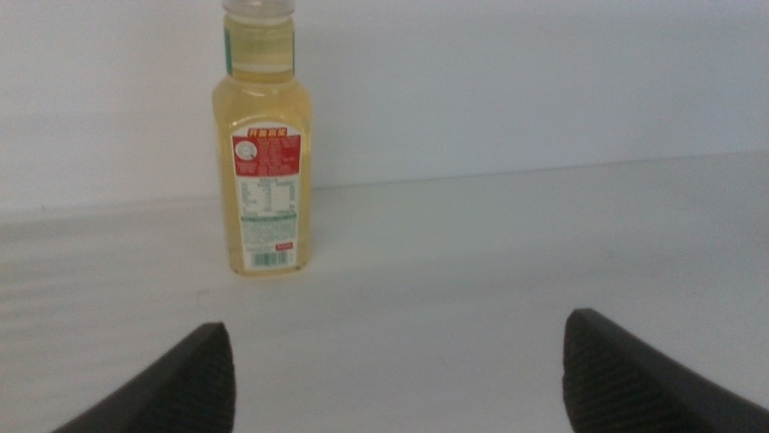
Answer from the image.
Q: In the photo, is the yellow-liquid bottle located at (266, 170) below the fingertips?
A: no
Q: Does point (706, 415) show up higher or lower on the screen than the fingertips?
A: lower
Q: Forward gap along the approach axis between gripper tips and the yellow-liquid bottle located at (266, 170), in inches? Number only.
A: 9
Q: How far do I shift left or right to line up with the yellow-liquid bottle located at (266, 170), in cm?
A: left by 8
